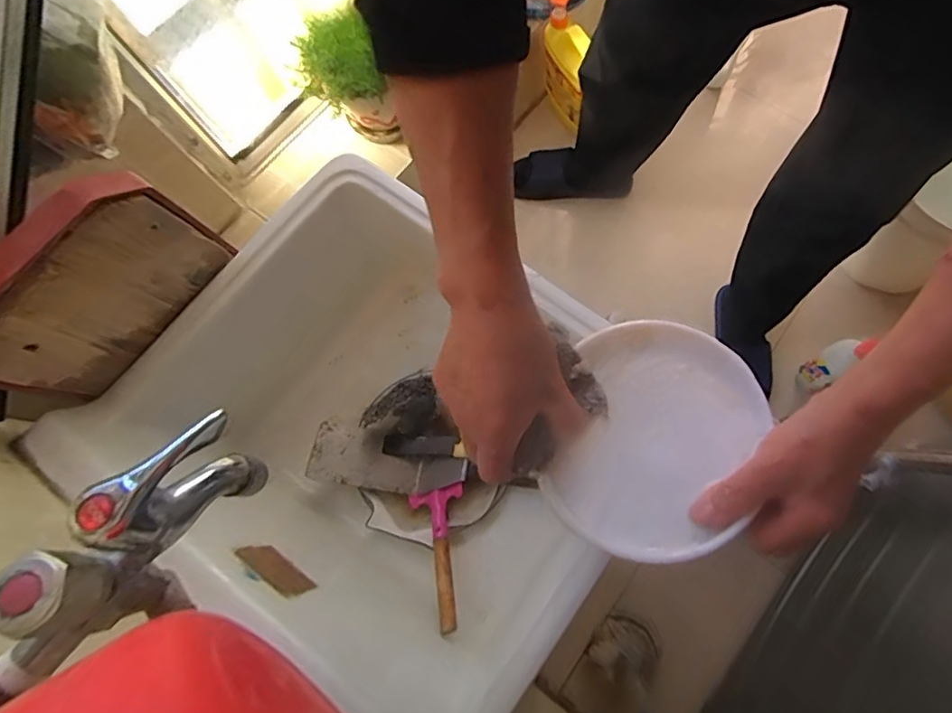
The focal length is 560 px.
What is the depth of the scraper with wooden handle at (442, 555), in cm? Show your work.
Opposite edges: (455, 456), (442, 635)
True size ≈ 21.2 cm
Size in pixels = sqrt((455 - 442)^2 + (635 - 456)^2) = 179 px
Depth = focal length * true size / size in pixels = 560 * 21.2 / 179 = 66.3 cm
